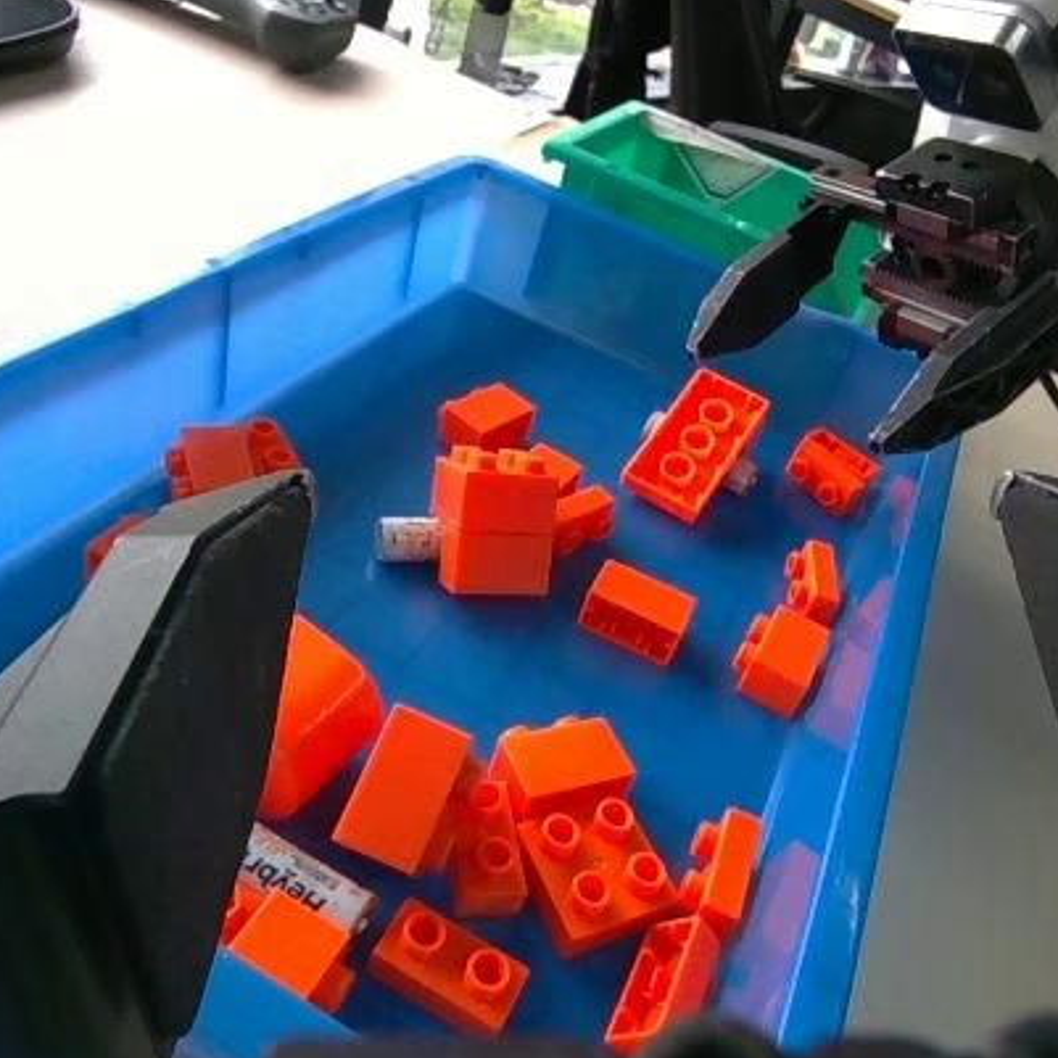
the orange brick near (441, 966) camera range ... 204 millimetres
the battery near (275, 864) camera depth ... 207 millimetres
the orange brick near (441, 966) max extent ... 29 millimetres
